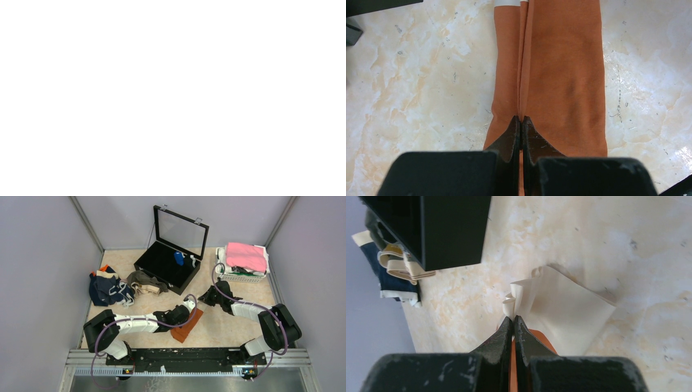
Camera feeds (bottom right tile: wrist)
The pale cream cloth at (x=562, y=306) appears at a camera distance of 17.0 cm.
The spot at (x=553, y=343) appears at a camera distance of 19.0 cm.
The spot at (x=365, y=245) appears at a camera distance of 53.5 cm.
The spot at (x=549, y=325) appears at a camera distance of 18.9 cm.
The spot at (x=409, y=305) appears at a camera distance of 57.3 cm.
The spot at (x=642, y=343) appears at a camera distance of 13.2 cm.
